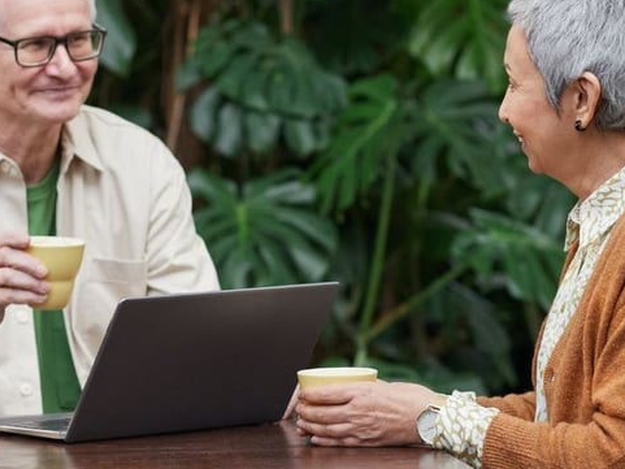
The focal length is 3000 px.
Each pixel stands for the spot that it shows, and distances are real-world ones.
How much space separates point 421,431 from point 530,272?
3.59m

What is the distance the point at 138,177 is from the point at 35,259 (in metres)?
1.20

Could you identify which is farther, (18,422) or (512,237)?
(512,237)

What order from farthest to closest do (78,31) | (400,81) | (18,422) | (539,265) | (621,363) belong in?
(400,81) → (539,265) → (78,31) → (18,422) → (621,363)

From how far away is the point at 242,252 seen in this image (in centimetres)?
684

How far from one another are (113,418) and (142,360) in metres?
0.14

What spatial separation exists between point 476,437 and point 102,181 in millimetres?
1516

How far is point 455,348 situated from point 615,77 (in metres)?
4.83

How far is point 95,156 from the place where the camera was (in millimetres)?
4706

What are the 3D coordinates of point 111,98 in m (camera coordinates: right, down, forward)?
(-0.55, -0.37, 8.14)

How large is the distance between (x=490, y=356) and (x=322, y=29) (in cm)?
100

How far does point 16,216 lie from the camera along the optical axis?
4593 millimetres

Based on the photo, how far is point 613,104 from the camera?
3.38m

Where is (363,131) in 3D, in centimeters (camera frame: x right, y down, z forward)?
(12, -25, 716)

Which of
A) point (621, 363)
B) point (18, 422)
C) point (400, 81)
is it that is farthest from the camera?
point (400, 81)

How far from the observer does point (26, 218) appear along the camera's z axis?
4.62 metres

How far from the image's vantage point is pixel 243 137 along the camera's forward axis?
739cm

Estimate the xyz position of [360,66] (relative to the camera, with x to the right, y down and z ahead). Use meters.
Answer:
(0.13, -0.44, 7.93)

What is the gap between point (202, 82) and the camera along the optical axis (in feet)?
25.1

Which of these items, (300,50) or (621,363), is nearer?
(621,363)

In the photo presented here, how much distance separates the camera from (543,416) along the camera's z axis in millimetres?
3545

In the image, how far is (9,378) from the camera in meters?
4.43

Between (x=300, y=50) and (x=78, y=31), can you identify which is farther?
(x=300, y=50)
